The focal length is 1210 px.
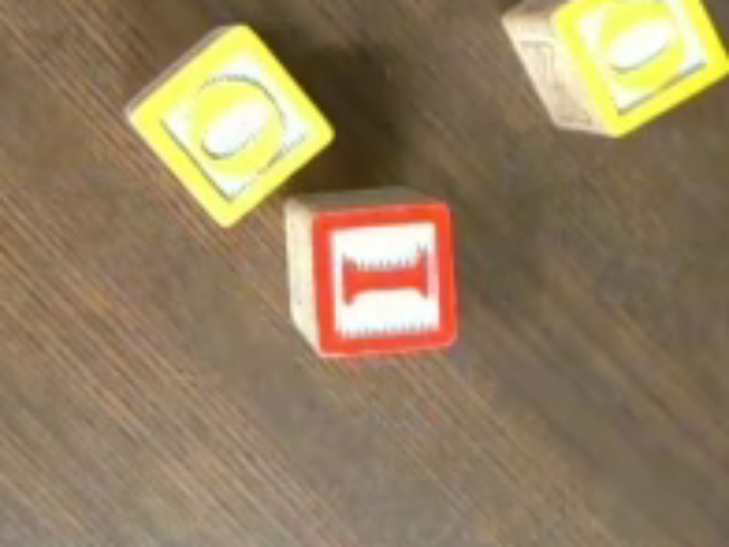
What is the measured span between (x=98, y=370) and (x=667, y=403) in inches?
5.40

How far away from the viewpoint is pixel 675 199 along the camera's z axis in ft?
0.982

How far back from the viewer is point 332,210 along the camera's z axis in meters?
0.253

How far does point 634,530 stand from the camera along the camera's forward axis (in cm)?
31.2

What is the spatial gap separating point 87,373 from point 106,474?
24mm

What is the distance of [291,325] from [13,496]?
0.075 metres

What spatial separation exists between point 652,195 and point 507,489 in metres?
0.078

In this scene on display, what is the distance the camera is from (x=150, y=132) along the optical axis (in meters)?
0.237

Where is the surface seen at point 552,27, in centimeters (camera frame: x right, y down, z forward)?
(3.8, -5.1, 25.5)

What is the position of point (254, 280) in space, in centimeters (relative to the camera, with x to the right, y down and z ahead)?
(-2.6, 0.1, 27.9)

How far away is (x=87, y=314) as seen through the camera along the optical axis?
271 millimetres

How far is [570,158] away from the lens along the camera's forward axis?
0.956ft

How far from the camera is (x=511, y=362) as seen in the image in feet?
0.974

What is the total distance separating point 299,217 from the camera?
0.257m

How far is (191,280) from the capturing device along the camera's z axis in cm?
27.5

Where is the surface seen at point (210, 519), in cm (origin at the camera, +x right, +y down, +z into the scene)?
(-3.7, 5.7, 28.6)

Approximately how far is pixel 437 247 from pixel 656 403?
0.275 feet
